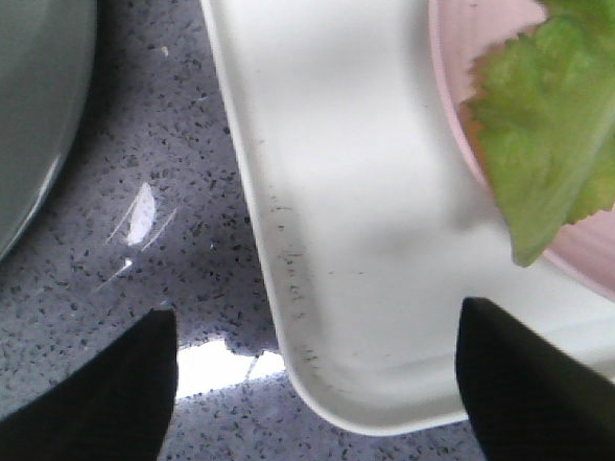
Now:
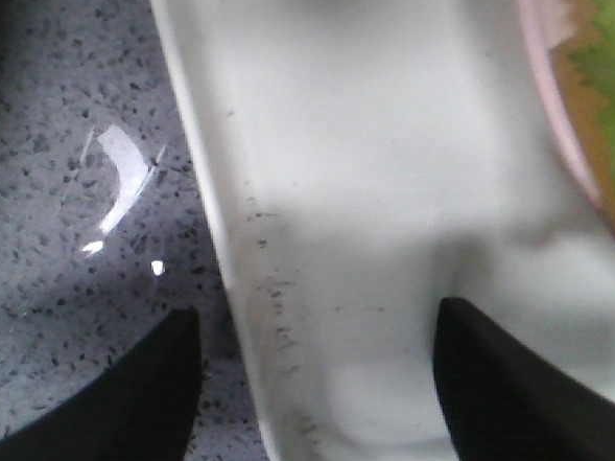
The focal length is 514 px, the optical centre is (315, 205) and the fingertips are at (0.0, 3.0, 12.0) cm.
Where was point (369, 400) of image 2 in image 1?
[353, 338]
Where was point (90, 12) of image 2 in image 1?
[170, 76]
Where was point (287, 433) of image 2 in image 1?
[297, 360]
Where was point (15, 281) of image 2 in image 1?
[107, 256]
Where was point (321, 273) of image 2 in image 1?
[320, 248]
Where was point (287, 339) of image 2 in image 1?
[297, 293]
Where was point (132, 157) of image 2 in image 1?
[194, 170]
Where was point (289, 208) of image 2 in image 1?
[298, 204]
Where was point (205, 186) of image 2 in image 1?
[246, 186]
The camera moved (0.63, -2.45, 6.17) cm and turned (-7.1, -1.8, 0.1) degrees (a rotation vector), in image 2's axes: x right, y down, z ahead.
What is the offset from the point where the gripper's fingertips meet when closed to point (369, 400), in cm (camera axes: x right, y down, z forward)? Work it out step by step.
Match in image 1: (353, 338)
Lens distortion: small
With the camera's turn undone = (353, 338) rotated by (7.1, 1.8, -0.1) degrees = (368, 272)
Shift in y = 272 − 400 = -128 px
Pixels from centre = 272 − 205 = 67 px
Depth = (focal length × move down − pixels from centre × move ahead) / shift = (514 × (-2.45) − 67 × 6.17) / (-128) = (-1259.3 − 413.39) / (-128) = -1672.69 / (-128) = 13.1 cm
Right of the camera = (x − centre x) × depth / focal length = (369 − 315) × 13.1 / 514 = 1.4 cm
Down from the camera = (y − centre y) × depth / focal length = (400 − 205) × 13.1 / 514 = 5.0 cm
From the fingertips = (right, down, depth) − fingertips = (1.4, 5.0, 13.1) − (0.0, 3.0, 12.0) = (1.4, 2.0, 1.1) cm
Is that point where the fingertips would close? no
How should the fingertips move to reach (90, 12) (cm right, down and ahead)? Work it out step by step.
Match in image 1: (170, 76)
Lens distortion: small
With the camera's turn undone = (170, 76) rotated by (7.1, 1.8, -0.1) degrees = (182, 7)
Shift in x = 182 − 90 = 92 px
Pixels from centre = 182 − 315 = -133 px
Depth = (focal length × move right − pixels from centre × move ahead) / shift = (514 × 0.63 − (-133) × 6.17) / 92 = (323.82 − (-820.61)) / 92 = 1144.43 / 92 = 12.4 cm
Right of the camera = (x − centre x) × depth / focal length = (90 − 315) × 12.4 / 514 = -5.4 cm
Down from the camera = (y − centre y) × depth / focal length = (12 − 205) × 12.4 / 514 = -4.7 cm
From the fingertips = (right, down, depth) − fingertips = (-5.4, -4.7, 12.4) − (0.0, 3.0, 12.0) = (-5.4, -7.7, 0.4) cm
Is that point where the fingertips would close? no
